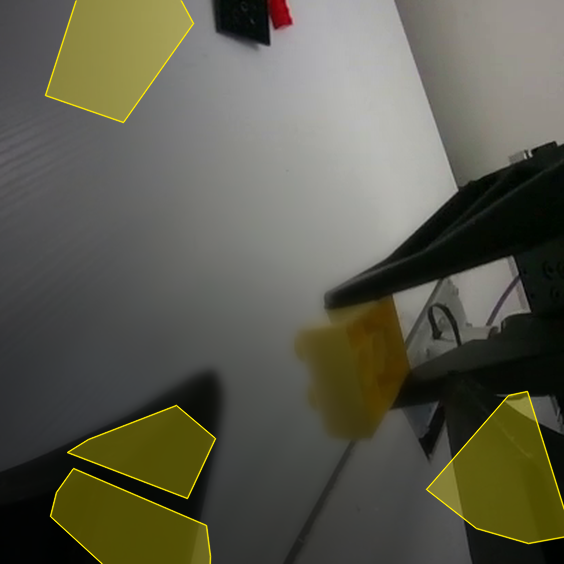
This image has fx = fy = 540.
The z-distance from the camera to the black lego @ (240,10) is 0.415 metres.
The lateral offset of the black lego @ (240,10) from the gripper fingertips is 0.079 metres left.
